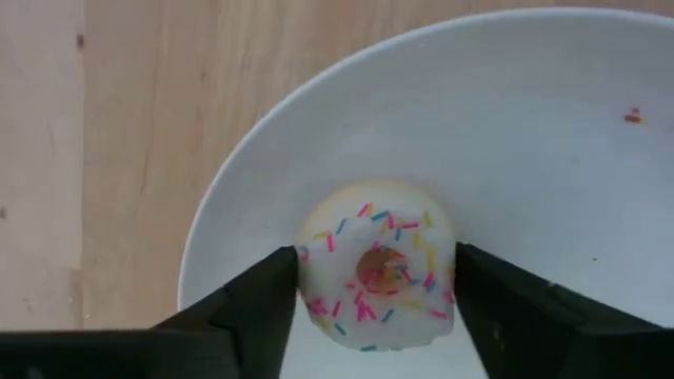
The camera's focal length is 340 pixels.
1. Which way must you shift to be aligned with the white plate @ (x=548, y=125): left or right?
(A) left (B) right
(B) right
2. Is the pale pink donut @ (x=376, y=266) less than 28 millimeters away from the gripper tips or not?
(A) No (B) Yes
(B) Yes
